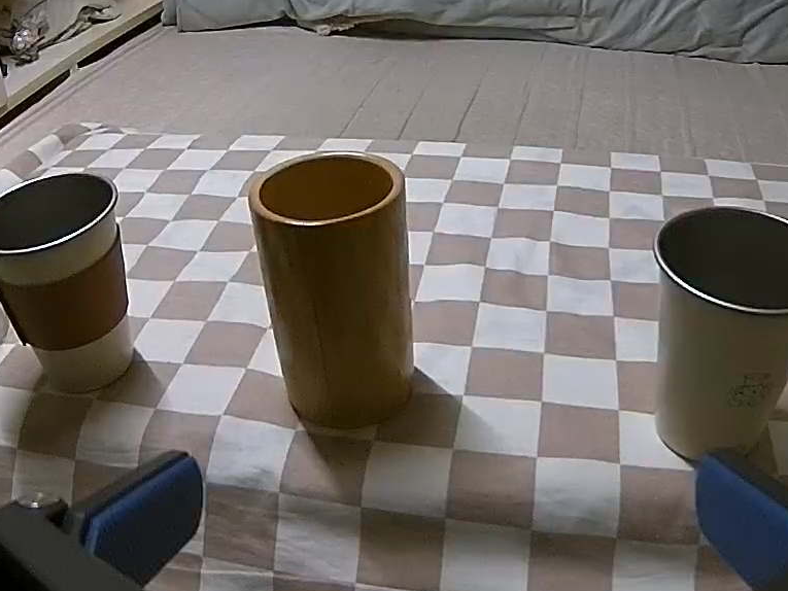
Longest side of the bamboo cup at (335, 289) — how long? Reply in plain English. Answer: Lengthwise, the bamboo cup at (335, 289) comes in at around 0.139m.
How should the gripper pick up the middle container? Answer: Grip its sides gently, keeping it upright
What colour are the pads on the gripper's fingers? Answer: Dark blue
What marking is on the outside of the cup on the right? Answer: It has a small, dark line drawing near the bottom.
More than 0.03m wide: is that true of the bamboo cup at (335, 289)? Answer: Yes
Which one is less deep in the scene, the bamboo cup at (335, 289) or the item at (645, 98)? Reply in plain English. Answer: Looking at the bamboo cup at (335, 289) and the item at (645, 98), what sits nearer the lens is the bamboo cup.
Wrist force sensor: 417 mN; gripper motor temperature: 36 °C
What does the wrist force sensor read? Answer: The wrist force sensor reads 417 mN.
